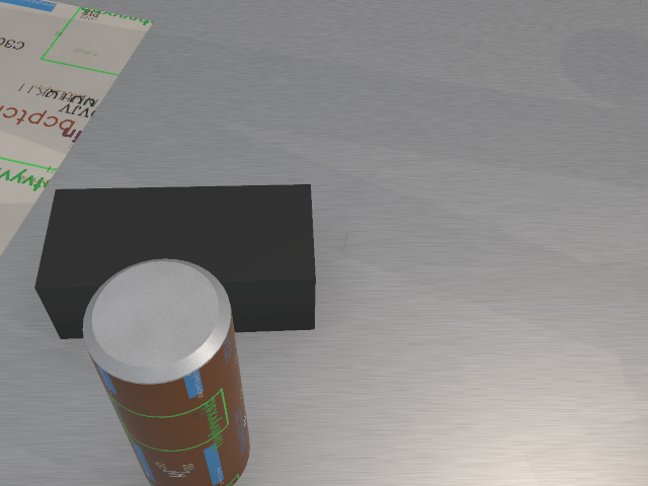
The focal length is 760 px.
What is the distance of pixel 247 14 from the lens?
601 millimetres

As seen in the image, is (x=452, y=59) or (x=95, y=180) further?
(x=452, y=59)

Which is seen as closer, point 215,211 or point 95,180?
point 215,211

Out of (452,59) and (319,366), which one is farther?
(452,59)

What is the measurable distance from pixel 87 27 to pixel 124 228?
0.249 meters

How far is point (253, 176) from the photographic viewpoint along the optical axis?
499 millimetres

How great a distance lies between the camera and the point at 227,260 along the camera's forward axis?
0.394 metres

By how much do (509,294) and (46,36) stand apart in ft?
1.273

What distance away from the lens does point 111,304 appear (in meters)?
0.281

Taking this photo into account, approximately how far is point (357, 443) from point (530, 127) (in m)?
0.267

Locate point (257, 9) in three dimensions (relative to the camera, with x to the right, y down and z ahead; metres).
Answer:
(-0.052, -0.184, 0.605)

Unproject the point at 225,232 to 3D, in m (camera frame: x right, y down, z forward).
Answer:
(-0.052, -0.006, 0.405)

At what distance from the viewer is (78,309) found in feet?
1.312

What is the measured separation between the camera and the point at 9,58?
1.842ft

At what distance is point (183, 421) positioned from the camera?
0.967 ft

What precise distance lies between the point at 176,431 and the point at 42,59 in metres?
0.364

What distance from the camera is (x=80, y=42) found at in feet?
1.885
